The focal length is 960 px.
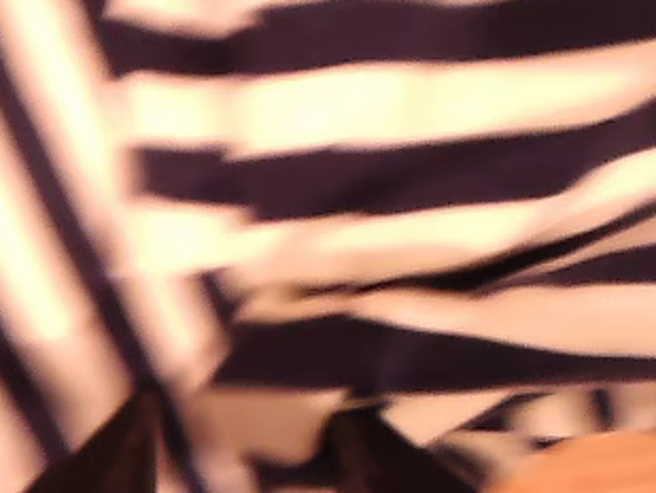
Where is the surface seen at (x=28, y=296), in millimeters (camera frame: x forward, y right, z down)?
(167, -53, 9)

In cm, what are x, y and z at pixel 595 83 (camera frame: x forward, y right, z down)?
(18.5, 4.9, -3.0)

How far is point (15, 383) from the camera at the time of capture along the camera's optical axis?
0.556ft

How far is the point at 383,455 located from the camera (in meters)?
0.111

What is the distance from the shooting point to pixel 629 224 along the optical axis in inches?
7.49

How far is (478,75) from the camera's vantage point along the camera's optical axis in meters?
0.182

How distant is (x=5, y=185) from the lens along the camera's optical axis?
0.165m

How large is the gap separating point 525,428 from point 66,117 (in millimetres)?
106

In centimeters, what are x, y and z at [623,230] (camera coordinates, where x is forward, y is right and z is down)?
(19.0, 5.5, -0.3)

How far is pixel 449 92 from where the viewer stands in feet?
0.592

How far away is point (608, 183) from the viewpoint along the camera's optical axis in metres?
0.186

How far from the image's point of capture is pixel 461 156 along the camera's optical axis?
0.595 ft

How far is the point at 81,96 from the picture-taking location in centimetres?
16.4

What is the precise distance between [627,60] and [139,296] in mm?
100
